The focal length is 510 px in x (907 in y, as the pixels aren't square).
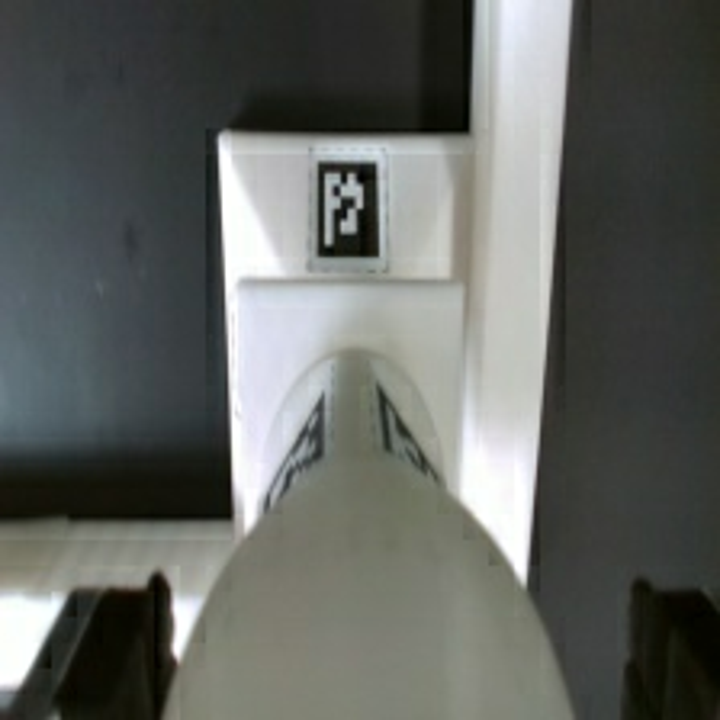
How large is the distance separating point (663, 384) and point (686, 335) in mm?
13

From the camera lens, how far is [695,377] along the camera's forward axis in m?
0.203

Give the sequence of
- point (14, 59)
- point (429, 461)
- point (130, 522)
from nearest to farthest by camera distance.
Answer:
1. point (429, 461)
2. point (14, 59)
3. point (130, 522)

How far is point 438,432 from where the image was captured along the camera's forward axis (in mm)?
133

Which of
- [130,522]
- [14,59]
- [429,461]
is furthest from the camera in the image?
[130,522]

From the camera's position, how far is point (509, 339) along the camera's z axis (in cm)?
16.4

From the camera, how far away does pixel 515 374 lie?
166 mm

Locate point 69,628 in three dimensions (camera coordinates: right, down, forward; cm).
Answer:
(-4.3, 2.2, 7.3)

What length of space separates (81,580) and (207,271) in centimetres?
7.3

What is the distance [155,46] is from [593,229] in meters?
0.159

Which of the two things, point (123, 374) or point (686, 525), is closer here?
point (123, 374)

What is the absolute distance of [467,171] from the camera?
0.173 m

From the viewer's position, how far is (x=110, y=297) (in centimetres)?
18.4

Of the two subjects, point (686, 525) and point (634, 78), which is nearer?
point (634, 78)

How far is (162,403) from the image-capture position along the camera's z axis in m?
0.192

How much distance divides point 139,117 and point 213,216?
3.0cm

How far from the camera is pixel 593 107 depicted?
18.2 centimetres

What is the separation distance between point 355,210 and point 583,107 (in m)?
0.085

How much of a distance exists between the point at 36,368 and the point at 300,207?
4.15 inches

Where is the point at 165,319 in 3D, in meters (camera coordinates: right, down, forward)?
(-0.073, -0.007, 0.186)

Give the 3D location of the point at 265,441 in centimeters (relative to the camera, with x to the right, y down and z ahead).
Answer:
(-2.6, 1.3, 13.1)

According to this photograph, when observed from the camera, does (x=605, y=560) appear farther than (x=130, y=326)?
Yes

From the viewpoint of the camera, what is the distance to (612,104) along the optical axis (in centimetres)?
18.2
